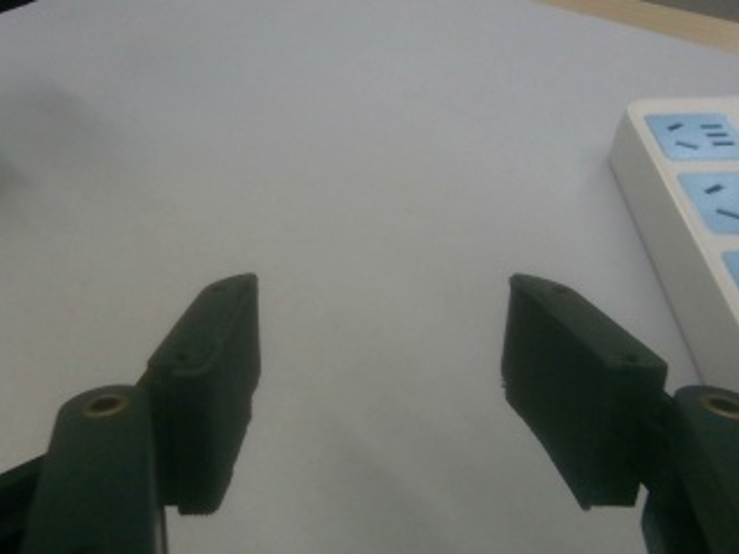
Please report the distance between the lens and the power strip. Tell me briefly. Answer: Estimated at 18cm.
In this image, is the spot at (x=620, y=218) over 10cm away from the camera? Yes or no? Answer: yes
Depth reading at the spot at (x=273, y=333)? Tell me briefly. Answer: Maybe 19cm.
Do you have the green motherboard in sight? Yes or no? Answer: no
